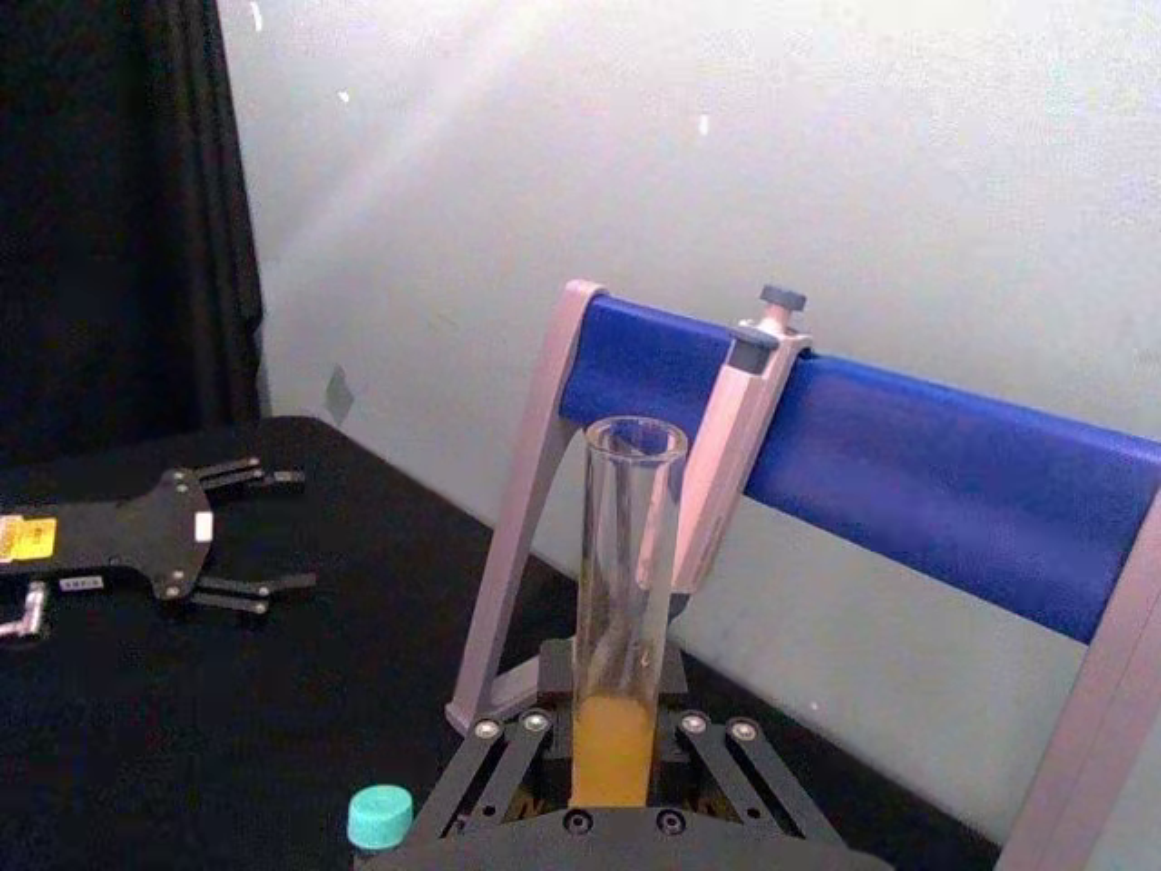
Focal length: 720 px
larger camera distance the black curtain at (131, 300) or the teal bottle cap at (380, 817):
black curtain
